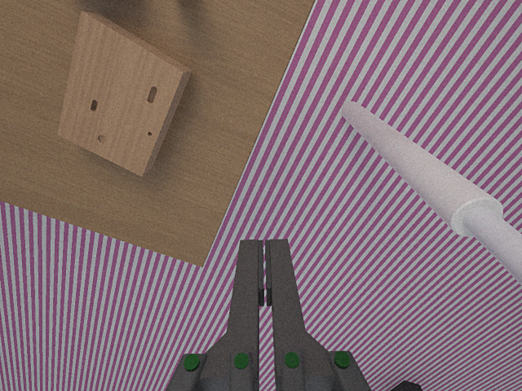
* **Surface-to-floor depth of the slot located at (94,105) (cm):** 0.9
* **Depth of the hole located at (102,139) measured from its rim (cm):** 0.4
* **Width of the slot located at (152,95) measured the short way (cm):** 0.9
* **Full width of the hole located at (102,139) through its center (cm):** 1.5
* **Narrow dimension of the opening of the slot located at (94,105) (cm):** 0.8
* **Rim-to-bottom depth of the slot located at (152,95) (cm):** 0.7
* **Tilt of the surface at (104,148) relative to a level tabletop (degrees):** 0
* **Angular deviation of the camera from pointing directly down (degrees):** 30
